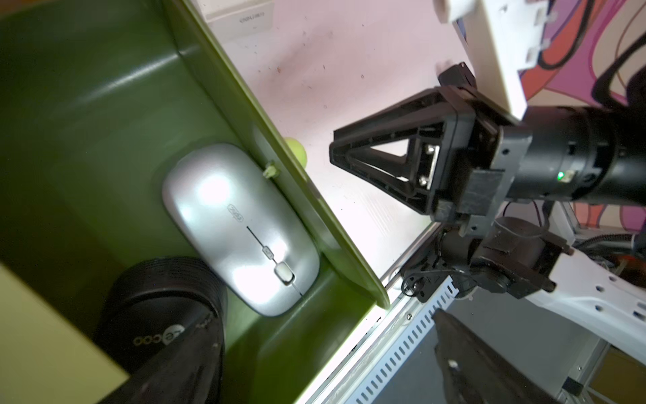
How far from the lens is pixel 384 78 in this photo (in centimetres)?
35.8

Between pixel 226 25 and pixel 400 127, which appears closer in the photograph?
pixel 400 127

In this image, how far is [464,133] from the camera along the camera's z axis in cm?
12.8

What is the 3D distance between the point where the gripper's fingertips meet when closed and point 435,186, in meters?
0.10

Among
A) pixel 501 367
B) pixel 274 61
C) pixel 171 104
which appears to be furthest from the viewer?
pixel 274 61

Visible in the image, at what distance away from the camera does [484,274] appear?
28.4cm

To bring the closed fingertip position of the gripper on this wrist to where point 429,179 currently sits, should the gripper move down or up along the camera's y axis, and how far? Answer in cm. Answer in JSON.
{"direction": "up", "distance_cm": 6.2}

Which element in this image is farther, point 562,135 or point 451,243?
point 451,243

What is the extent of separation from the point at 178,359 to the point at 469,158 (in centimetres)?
15.6

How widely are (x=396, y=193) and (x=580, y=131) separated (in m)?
0.10

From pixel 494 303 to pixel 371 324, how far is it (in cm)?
26.6

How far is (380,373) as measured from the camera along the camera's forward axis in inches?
14.22

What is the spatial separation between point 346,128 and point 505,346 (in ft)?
1.81

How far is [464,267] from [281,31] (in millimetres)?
409

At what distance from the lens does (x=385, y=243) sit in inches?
14.29

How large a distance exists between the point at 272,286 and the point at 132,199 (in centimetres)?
11.5

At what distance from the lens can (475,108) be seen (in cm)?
13.4

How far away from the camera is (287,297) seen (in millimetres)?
175

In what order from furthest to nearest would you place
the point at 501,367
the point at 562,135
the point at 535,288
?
1. the point at 535,288
2. the point at 562,135
3. the point at 501,367

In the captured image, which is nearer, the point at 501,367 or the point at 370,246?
the point at 501,367

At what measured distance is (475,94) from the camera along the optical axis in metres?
0.14

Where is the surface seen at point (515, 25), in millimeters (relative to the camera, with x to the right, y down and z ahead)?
(92, -78, 108)

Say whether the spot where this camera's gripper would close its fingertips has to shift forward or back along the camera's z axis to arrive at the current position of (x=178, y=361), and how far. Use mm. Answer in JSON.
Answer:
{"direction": "back", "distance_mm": 22}

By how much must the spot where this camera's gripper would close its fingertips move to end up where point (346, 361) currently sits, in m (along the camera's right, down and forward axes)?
(0.035, 0.183, 0.252)

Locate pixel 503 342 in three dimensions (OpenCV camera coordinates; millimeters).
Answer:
(357, 265, 445)

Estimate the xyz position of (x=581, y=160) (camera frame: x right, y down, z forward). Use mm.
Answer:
(145, -20, 126)

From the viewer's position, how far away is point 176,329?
13.1cm
